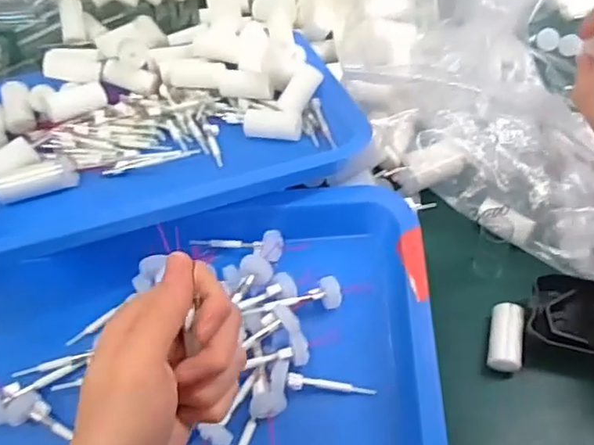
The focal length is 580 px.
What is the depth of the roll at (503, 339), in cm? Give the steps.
Edge pixels: (508, 302), (503, 375)
Real span ≈ 4.8 cm
Span in the image = √((508 - 503)² + (375 - 302)²) = 73 px
Distance = focal length × real span / span in the image = 580 × 4.8 / 73 = 38.1 cm
